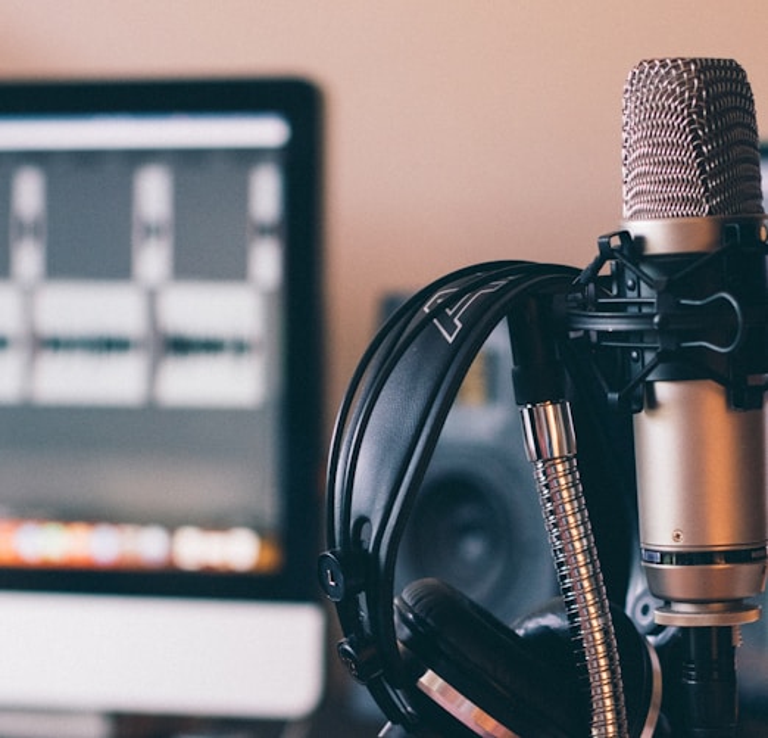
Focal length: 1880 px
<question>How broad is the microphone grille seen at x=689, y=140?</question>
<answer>approx. 4.8 cm</answer>
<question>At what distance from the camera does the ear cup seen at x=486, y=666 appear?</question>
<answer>approx. 66.1 cm</answer>
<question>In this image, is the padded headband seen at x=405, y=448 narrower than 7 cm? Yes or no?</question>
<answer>yes</answer>
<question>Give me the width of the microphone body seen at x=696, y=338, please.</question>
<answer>approx. 4.7 cm</answer>
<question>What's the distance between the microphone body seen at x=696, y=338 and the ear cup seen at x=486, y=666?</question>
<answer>approx. 13.7 cm</answer>
